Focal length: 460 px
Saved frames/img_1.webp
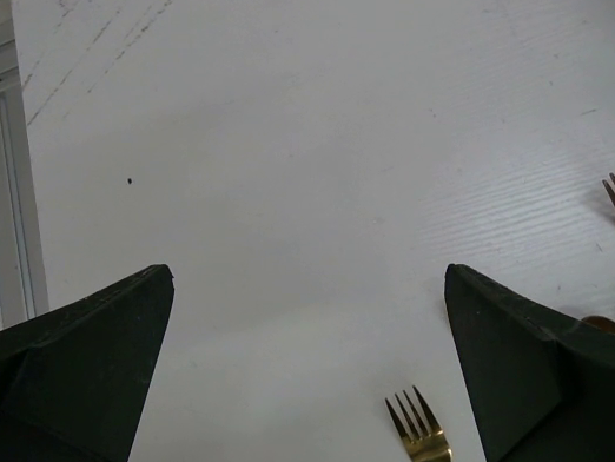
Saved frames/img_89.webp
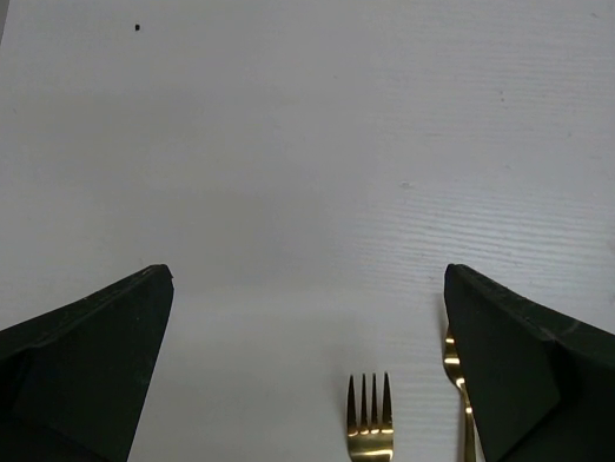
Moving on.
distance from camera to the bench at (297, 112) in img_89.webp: 10.7 inches
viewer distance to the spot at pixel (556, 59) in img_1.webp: 11.6 inches
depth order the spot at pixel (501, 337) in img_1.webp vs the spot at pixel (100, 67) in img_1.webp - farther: The spot at pixel (100, 67) in img_1.webp
